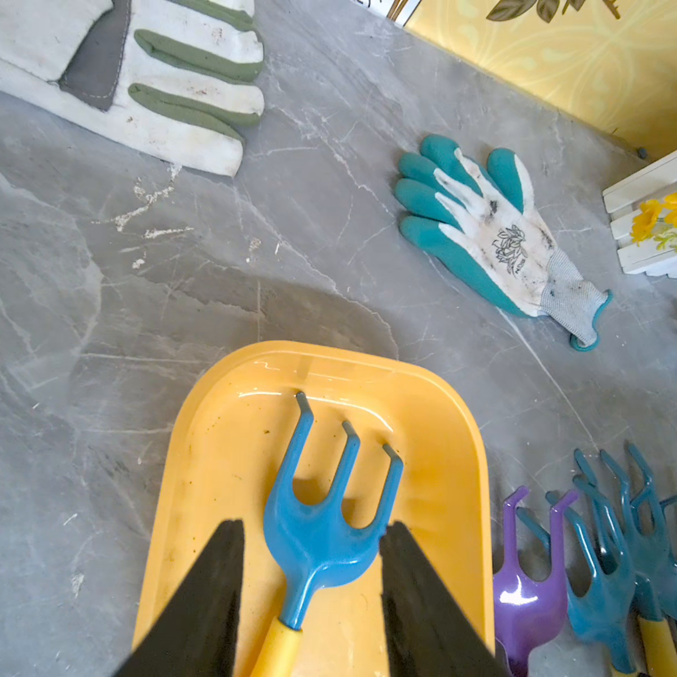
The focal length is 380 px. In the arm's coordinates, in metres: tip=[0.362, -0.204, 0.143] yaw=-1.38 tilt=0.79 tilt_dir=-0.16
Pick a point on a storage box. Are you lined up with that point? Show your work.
Storage box: pixel (218, 445)
Spot straight below the gripper: (228, 482)
Offset right in the image: about -0.007 m
Offset up in the image: about 0.020 m
Image right, in the arm's axes = (cos(yaw), sin(yaw)) = (cos(-1.38), sin(-1.38)) = (0.190, -0.982)
Image up, in the arm's axes = (-sin(yaw), cos(yaw)) = (0.982, 0.190)
Move = offset right * image right + offset up * image up = -0.007 * (0.190, -0.982) + 0.020 * (0.982, 0.190) = (0.018, 0.011) m
Target = tip + move = (0.362, -0.204) + (0.018, 0.011) = (0.380, -0.193) m
Distance to move = sqrt(0.018^2 + 0.011^2) = 0.021 m
Lined up (within 0.02 m)? 0.021 >= 0.02, so no
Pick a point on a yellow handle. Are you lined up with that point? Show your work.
Yellow handle: pixel (278, 653)
Spot straight below the gripper: (228, 482)
Offset right in the image: about 0.026 m
Offset up in the image: about -0.075 m
Image right, in the arm's axes = (cos(yaw), sin(yaw)) = (cos(-1.38), sin(-1.38)) = (0.190, -0.982)
Image up, in the arm's axes = (-sin(yaw), cos(yaw)) = (0.982, 0.190)
Move = offset right * image right + offset up * image up = 0.026 * (0.190, -0.982) + (-0.075) * (0.982, 0.190) = (-0.069, -0.040) m
Target = tip + move = (0.362, -0.204) + (-0.069, -0.040) = (0.293, -0.244) m
Distance to move = sqrt((-0.069)^2 + (-0.040)^2) = 0.080 m
Lined up (within 0.02 m)? 0.080 >= 0.02, so no
